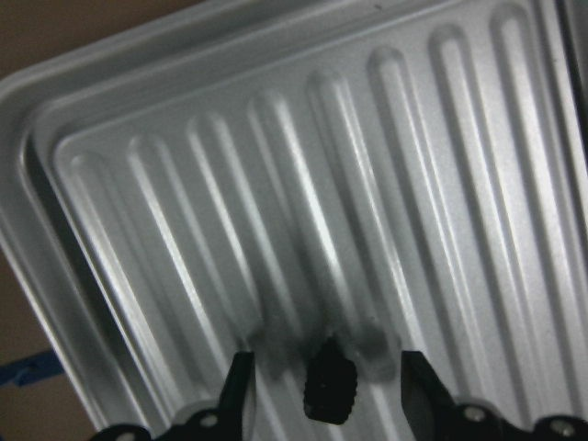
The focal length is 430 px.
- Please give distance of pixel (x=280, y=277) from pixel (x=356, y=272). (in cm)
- approx. 2.7 cm
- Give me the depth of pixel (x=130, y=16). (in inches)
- approx. 5.1 in
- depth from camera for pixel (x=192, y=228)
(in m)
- approx. 0.145 m
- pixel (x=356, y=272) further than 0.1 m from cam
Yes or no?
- yes
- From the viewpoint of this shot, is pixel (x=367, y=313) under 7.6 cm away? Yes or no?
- no
